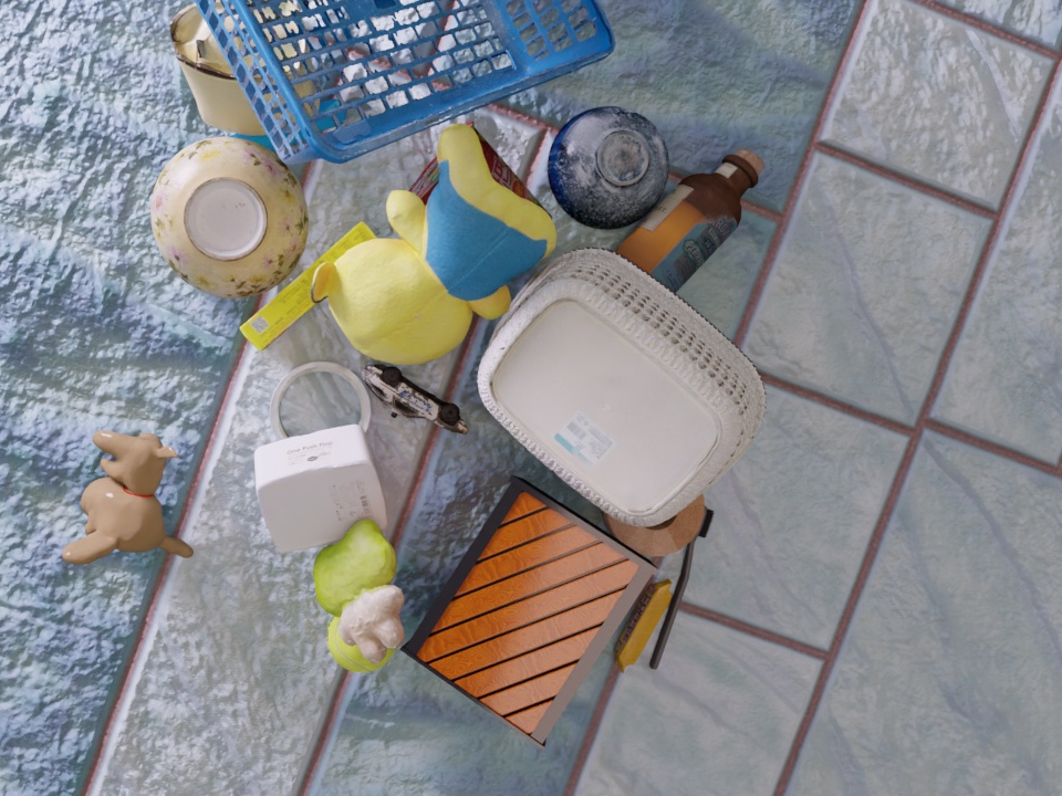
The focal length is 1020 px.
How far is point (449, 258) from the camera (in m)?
0.820
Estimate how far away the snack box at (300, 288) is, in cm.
92.7
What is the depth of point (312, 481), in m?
0.879
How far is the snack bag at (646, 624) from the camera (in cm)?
97.7
